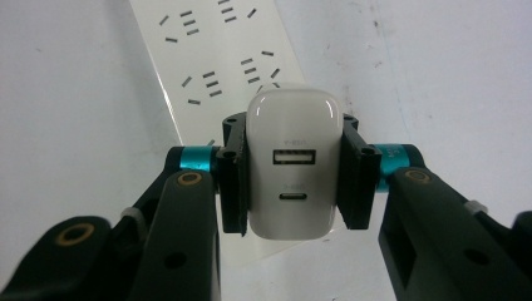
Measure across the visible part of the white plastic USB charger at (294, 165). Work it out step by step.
Real size ~ 5.4 cm
Endpoints: (294, 89), (294, 240)
Apparent size = 240 - 89 = 151 px
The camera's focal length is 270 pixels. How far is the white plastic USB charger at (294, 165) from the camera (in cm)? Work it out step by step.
Distance from the camera = focal length * real size / apparent size = 270 * 5.4 / 151 = 9.7 cm
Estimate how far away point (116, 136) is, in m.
0.193
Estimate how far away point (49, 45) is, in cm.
19.4
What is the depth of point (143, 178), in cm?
19.2
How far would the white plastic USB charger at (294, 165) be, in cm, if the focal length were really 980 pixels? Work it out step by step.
Distance from the camera = focal length * real size / apparent size = 980 * 5.4 / 151 = 35.0 cm
